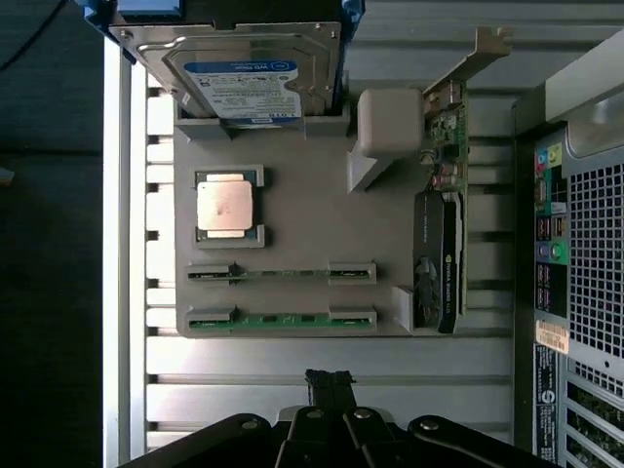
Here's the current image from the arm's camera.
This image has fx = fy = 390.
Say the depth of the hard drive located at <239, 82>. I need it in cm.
21.7 cm
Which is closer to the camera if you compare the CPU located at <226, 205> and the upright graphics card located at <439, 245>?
the upright graphics card
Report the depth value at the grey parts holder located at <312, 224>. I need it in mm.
309 mm
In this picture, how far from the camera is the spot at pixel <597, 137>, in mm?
235 mm
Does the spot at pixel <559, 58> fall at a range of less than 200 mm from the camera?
no
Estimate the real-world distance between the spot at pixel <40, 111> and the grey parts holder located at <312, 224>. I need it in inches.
49.9 in
